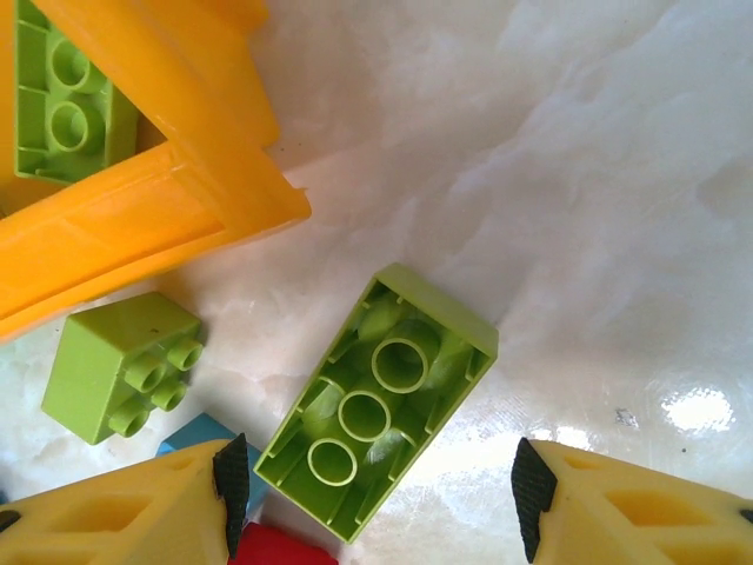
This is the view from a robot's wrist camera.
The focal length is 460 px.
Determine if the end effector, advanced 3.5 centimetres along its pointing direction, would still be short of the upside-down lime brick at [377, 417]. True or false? False
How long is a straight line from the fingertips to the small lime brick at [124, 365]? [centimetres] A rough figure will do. Something like 7 centimetres.
